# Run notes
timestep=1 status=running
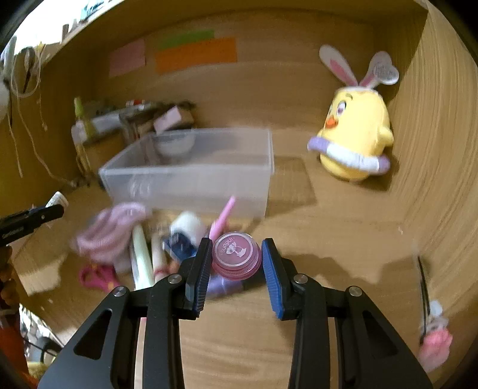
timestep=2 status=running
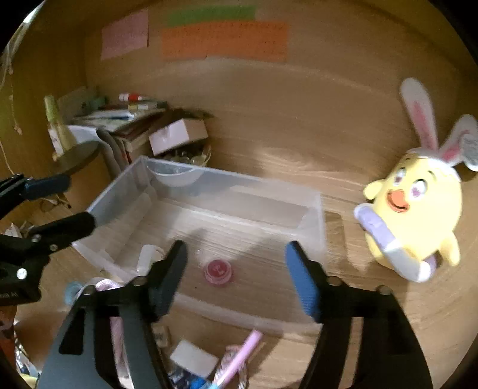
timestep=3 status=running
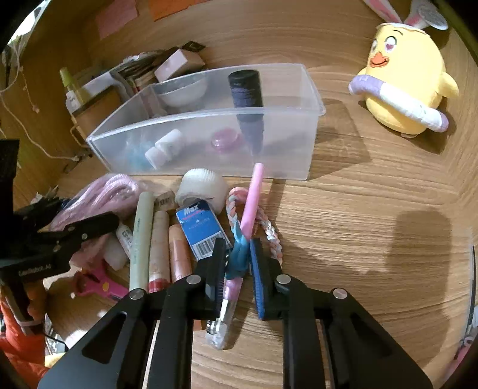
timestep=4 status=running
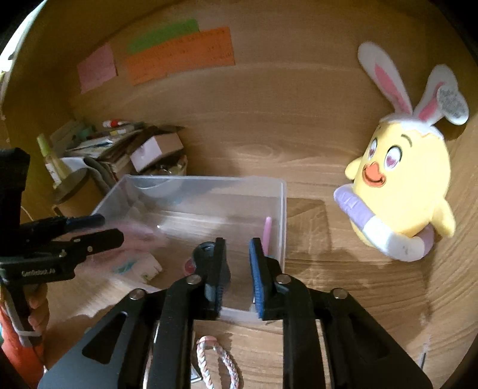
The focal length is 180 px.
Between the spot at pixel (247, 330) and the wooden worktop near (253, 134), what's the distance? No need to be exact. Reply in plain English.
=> The Euclidean distance from the spot at pixel (247, 330) to the wooden worktop near (253, 134) measures 28 cm.
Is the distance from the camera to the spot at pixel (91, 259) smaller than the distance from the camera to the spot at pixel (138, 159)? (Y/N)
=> Y
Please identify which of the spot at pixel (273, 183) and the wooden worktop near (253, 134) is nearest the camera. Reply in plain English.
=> Measured from the camera, the closer of the spot at pixel (273, 183) and the wooden worktop near (253, 134) is the spot at pixel (273, 183).
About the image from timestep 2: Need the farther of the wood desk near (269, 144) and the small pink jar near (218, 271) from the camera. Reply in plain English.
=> Looking at the wood desk near (269, 144) and the small pink jar near (218, 271), the one further back is the wood desk.
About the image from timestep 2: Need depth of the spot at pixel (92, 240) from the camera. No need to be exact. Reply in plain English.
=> Looking through the camera, the spot at pixel (92, 240) is about 17 cm away.
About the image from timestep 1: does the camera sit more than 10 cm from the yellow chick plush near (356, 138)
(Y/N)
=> Y
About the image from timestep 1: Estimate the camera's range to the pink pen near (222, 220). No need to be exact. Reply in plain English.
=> Looking through the camera, the pink pen near (222, 220) is about 20 cm away.
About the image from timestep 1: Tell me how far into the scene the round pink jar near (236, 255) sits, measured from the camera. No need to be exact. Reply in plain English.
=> From where the picture was taken, the round pink jar near (236, 255) is about 11 cm away.
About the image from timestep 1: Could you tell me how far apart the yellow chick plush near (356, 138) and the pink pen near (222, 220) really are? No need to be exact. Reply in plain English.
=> Between the yellow chick plush near (356, 138) and the pink pen near (222, 220), the distance is 23 cm.
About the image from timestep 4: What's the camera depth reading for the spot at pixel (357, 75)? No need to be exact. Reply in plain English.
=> The camera's distance to the spot at pixel (357, 75) comes out to 17 cm.
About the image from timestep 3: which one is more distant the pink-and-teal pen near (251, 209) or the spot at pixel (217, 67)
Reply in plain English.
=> Measured from the camera, the farther of the pink-and-teal pen near (251, 209) and the spot at pixel (217, 67) is the spot at pixel (217, 67).
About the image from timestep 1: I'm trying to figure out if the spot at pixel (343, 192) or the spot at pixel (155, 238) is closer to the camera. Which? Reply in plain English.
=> Comparing the spot at pixel (343, 192) with the spot at pixel (155, 238), the nearer to the camera is the spot at pixel (155, 238).
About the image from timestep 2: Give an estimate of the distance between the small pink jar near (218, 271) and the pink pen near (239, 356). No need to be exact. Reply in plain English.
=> The estimated distance from the pink pen near (239, 356) to the small pink jar near (218, 271) is 10 cm.
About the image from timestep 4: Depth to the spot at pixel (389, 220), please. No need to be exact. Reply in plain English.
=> The depth of the spot at pixel (389, 220) is 14 cm.
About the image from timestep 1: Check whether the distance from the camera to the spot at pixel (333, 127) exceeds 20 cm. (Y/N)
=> Y
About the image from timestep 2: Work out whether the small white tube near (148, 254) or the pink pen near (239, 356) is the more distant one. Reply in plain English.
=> From the camera's viewpoint, the farther of the small white tube near (148, 254) and the pink pen near (239, 356) is the small white tube.
